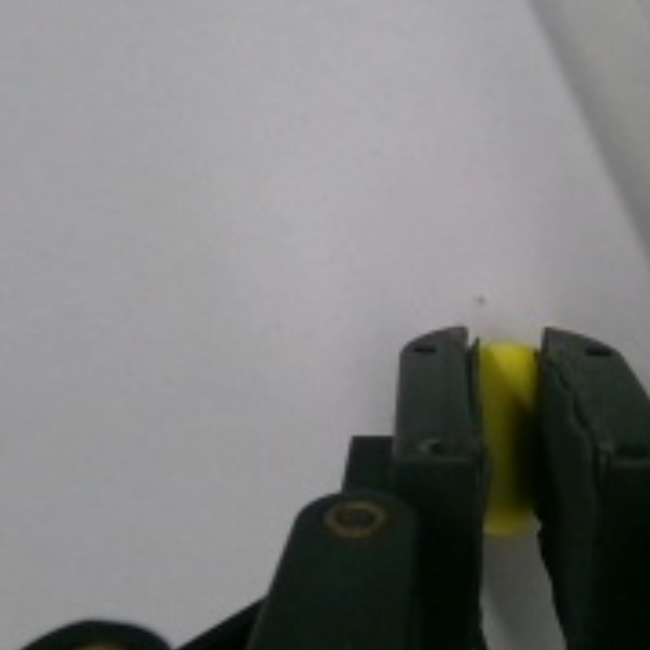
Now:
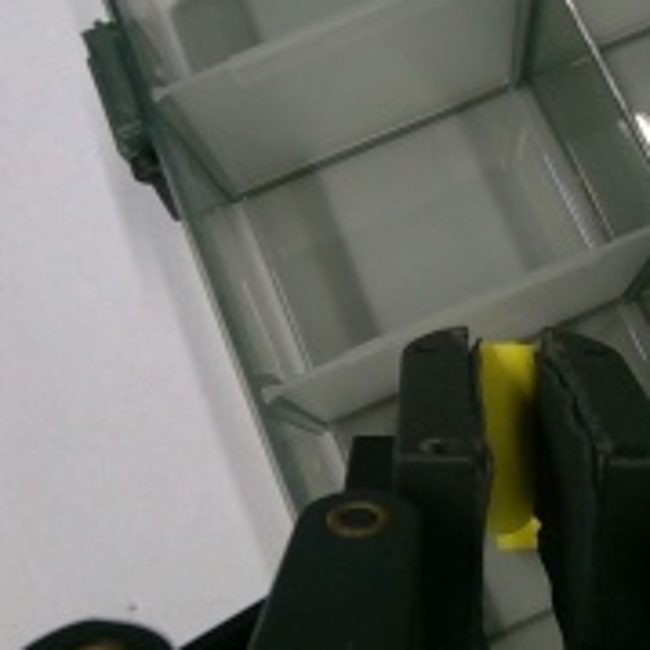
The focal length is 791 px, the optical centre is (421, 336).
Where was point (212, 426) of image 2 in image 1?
[569, 106]
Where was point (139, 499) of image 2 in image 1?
[484, 183]
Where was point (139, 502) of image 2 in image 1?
[485, 186]
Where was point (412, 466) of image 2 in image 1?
on the gripper
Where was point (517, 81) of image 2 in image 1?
out of view
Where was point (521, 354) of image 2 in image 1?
on the gripper
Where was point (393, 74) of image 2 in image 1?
out of view
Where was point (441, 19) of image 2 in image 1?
out of view
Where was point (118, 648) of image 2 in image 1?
on the gripper
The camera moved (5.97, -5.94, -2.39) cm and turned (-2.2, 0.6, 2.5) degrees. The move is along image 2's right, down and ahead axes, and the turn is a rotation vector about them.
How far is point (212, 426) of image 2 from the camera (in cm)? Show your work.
Match in image 1: (569, 106)
Lens distortion: small
Corrected for the turn = (569, 106) rotated by (2.2, -0.6, -2.5) degrees = (551, 67)
Disparity in y = 67 − 426 = -359 px
Pixels from centre = 67 − 336 = -269 px
Depth = (focal length × move down − pixels from centre × move ahead) ÷ disparity = (791 × (-5.94) − (-269) × (-2.39)) ÷ (-359) = (-4698.54 − 642.91) ÷ (-359) = -5341.45 ÷ (-359) = 14.9 cm
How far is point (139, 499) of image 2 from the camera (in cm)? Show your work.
Match in image 1: (484, 183)
Lens distortion: small
Corrected for the turn = (484, 183) rotated by (2.2, -0.6, -2.5) degrees = (469, 149)
Disparity in y = 149 − 499 = -350 px
Pixels from centre = 149 − 336 = -187 px
Depth = (focal length × move down − pixels from centre × move ahead) ÷ disparity = (791 × (-5.94) − (-187) × (-2.39)) ÷ (-350) = (-4698.54 − 446.93) ÷ (-350) = -5145.47 ÷ (-350) = 14.7 cm
